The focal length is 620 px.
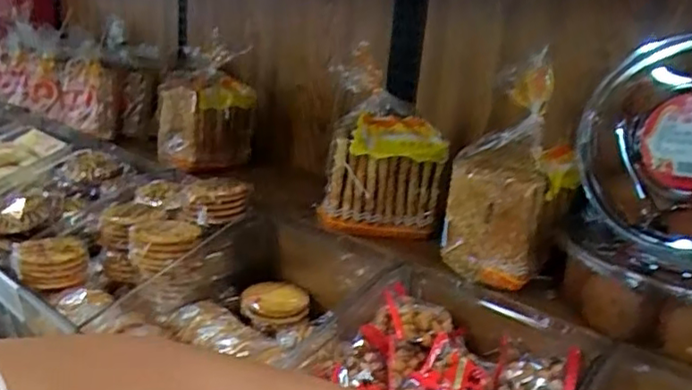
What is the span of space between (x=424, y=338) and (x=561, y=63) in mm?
404

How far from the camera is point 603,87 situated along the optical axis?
0.68 m

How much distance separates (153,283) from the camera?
77.4 cm

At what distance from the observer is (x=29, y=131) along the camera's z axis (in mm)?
1213

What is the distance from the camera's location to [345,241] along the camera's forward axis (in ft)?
2.79

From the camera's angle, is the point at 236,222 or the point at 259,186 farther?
the point at 259,186

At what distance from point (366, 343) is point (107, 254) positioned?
0.42m

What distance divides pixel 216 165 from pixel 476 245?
55.1 centimetres

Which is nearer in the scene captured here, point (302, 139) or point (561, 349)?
point (561, 349)

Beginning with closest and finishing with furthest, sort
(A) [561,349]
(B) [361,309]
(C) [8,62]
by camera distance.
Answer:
(A) [561,349]
(B) [361,309]
(C) [8,62]

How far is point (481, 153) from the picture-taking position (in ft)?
2.29

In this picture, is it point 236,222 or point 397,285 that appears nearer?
point 397,285

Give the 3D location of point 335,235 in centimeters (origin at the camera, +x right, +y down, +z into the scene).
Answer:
(-1.4, 5.6, 84.9)

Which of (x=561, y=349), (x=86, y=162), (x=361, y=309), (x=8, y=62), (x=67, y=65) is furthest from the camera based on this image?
(x=8, y=62)

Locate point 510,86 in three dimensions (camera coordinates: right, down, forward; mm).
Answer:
(197, -130, 740)

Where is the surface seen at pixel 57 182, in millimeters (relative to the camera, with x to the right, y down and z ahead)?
(-483, -22, 1035)

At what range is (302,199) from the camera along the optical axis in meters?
1.05

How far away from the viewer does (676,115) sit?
63.9 centimetres

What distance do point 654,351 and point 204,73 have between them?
820 millimetres

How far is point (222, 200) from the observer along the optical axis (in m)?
0.83

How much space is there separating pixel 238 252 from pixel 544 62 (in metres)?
0.50

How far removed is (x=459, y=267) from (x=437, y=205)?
11.0cm

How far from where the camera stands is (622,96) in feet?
2.20
